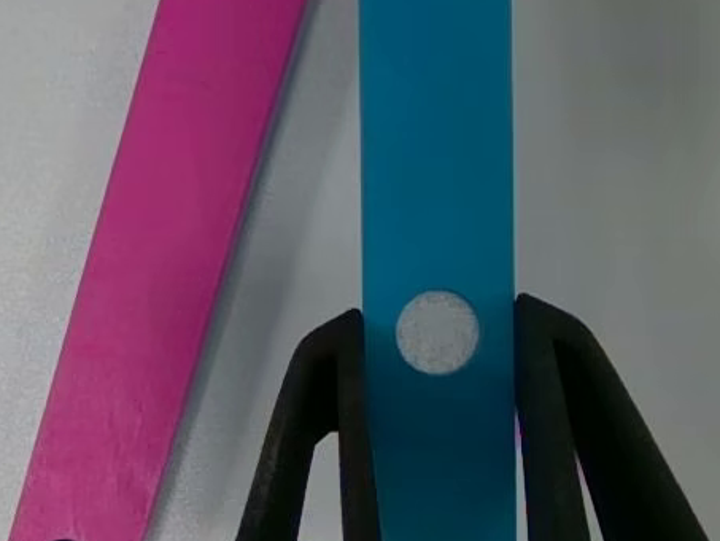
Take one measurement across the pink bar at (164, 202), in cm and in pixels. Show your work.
True span ≈ 2.0 cm
Edges: (108, 186), (238, 223)
Span in the image = √((238 - 108)² + (223 - 186)²) = 135 px
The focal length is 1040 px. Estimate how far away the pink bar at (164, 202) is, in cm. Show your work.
Distance = focal length × true span / span in the image = 1040 × 2.0 / 135 = 15.4 cm
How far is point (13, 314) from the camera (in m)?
0.17
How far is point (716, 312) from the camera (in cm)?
16.7
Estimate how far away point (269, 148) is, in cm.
16.3
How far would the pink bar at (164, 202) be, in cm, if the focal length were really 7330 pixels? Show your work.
Distance = focal length × true span / span in the image = 7330 × 2.0 / 135 = 108.6 cm
